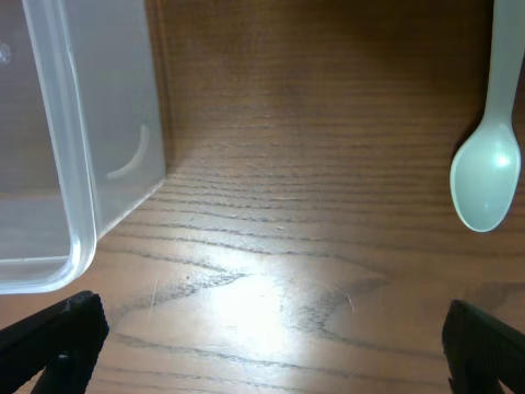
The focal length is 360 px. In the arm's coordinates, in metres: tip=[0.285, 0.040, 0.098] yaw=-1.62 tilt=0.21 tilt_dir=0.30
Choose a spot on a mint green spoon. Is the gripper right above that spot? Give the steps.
Mint green spoon: pixel (485, 171)
Where the gripper would land: (284, 213)
Offset right in the picture: about 0.101 m
Offset up in the picture: about 0.027 m
Picture right, in the arm's axes = (cos(yaw), sin(yaw)) = (cos(-1.62), sin(-1.62)) = (-0.049, -0.999)
Picture up, in the arm's axes = (-sin(yaw), cos(yaw)) = (0.999, -0.049)
Move = offset right * picture right + offset up * picture up = 0.101 * (-0.049, -0.999) + 0.027 * (0.999, -0.049) = (0.022, -0.102) m
Target = tip + move = (0.285, 0.040) + (0.022, -0.102) = (0.307, -0.062) m
Length of the move = sqrt(0.022^2 + (-0.102)^2) = 0.104 m
Lined up (within 0.02 m)? 0.104 >= 0.02, so no
